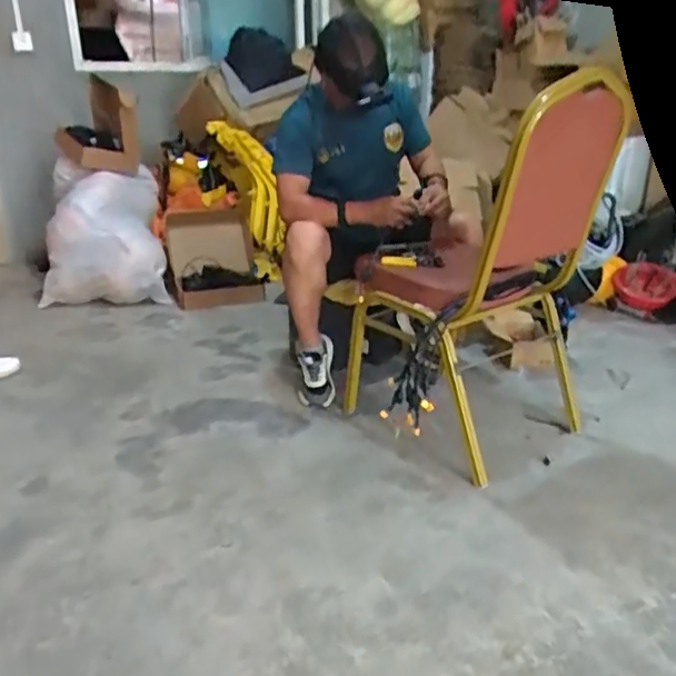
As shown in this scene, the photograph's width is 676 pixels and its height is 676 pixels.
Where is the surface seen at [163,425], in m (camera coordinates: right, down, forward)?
(-0.504, 0.253, 1.882)

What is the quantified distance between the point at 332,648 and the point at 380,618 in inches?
4.50

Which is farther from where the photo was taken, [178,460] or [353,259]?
[353,259]

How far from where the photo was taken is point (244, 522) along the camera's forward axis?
1.458 meters

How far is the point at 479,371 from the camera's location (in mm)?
2179

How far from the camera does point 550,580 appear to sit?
49.21 inches

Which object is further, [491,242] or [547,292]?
[547,292]

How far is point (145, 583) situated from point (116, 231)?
1.820 meters

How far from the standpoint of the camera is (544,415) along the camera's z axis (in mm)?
1942

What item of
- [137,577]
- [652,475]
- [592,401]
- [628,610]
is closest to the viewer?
[628,610]

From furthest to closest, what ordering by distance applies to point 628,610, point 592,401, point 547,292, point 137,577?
point 592,401, point 547,292, point 137,577, point 628,610

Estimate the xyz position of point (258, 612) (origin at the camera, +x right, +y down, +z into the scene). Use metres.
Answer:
(-0.147, 0.506, 1.198)

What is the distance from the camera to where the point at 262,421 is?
6.199 feet

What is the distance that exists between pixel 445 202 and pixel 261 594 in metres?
1.144

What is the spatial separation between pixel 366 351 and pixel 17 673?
1.344 m

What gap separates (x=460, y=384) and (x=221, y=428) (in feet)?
2.292

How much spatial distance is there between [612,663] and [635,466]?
624 millimetres

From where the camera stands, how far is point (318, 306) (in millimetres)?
1997

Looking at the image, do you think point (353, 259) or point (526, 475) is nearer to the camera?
point (526, 475)

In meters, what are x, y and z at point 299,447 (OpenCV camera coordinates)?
(-0.106, 0.304, 1.802)

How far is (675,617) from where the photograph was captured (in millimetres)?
1175

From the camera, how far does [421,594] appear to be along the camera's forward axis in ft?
4.245

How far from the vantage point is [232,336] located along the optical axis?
2477 mm
